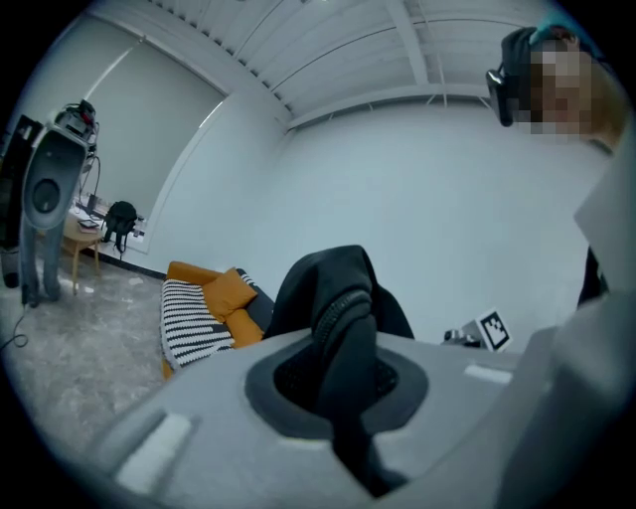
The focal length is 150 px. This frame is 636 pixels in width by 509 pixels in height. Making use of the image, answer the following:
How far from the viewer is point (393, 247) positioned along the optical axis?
725mm

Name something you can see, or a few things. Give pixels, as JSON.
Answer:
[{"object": "black padded strap", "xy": [342, 327]}]

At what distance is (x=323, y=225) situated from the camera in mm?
1012

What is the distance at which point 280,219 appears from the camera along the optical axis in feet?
4.253

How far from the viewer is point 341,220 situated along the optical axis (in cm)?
94.7

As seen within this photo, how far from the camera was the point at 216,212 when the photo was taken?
1.542 metres

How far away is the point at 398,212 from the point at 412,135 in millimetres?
696

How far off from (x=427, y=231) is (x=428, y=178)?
1.133 feet

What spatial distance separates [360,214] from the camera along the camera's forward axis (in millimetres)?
888

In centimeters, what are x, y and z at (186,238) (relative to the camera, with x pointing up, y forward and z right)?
(16.7, 137.1, -155.8)

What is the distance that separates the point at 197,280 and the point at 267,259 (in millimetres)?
660

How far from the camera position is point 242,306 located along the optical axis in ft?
3.181

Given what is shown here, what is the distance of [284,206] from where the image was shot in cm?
132.8

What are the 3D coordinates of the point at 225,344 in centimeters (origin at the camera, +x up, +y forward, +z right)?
(-51.5, 67.5, -54.2)

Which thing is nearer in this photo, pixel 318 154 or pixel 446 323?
pixel 446 323

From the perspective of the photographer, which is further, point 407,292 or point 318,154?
point 318,154

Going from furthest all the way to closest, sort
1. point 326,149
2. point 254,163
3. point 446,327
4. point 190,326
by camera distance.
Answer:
point 254,163, point 326,149, point 190,326, point 446,327

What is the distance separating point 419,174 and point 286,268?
1.075 meters
